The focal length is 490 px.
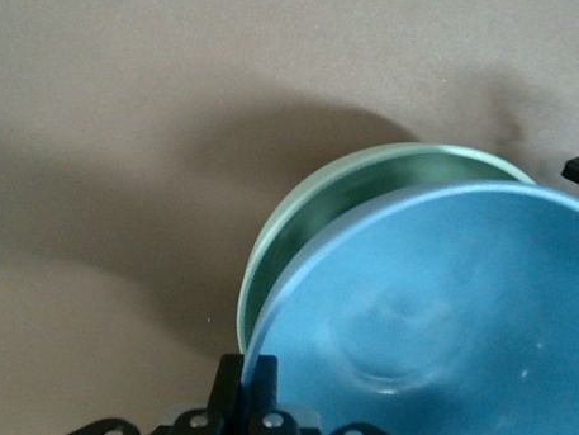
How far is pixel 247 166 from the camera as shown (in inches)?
8.38

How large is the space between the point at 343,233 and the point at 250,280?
6.2 cm

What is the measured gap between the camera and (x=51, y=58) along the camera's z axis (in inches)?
7.27

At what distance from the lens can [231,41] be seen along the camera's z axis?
0.19 metres

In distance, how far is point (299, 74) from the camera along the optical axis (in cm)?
20.2

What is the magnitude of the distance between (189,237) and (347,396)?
9.6 cm

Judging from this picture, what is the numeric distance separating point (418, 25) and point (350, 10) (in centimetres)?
3.0

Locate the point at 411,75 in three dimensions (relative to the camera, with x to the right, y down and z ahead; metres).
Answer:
(0.052, -0.061, 0.210)

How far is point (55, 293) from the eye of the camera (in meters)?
0.22

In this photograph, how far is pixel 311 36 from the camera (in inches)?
7.77

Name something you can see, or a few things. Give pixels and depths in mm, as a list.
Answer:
- green bowl (375, 176): 195 mm
- blue bowl (466, 337): 201 mm

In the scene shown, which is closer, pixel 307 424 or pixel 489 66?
pixel 307 424

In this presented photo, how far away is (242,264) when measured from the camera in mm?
229

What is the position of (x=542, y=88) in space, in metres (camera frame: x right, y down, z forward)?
(0.114, -0.058, 0.222)

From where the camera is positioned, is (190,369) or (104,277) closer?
(104,277)

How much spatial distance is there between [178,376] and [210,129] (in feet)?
0.41

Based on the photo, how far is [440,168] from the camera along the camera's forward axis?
0.639ft
